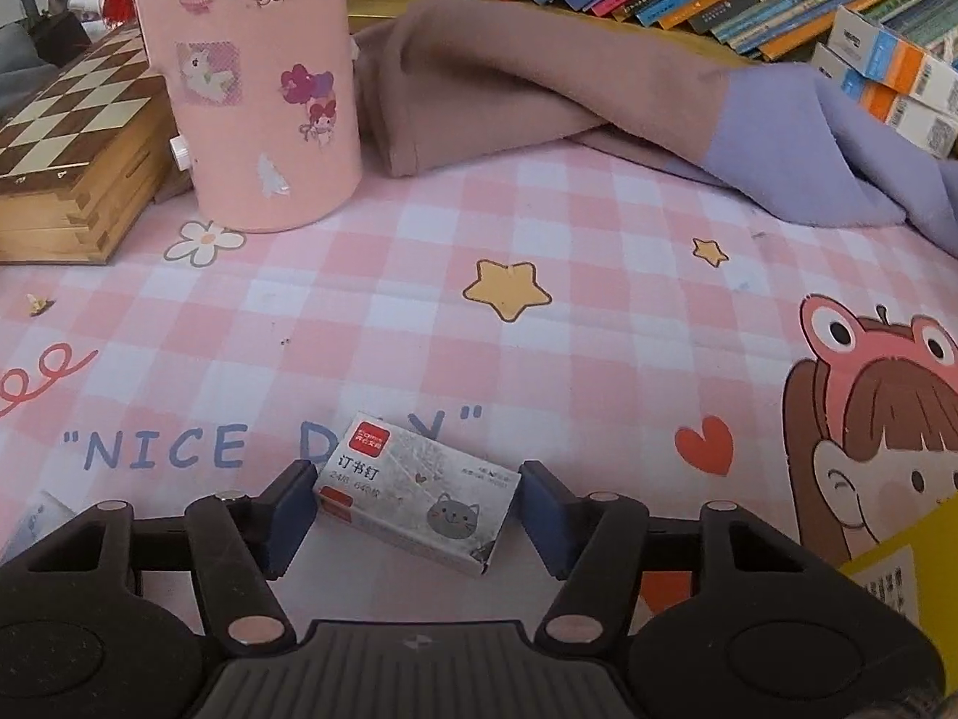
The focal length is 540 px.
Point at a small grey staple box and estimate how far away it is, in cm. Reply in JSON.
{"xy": [433, 500], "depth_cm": 14.5}
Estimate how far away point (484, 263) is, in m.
0.23
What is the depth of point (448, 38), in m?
0.27
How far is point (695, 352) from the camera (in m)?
0.20
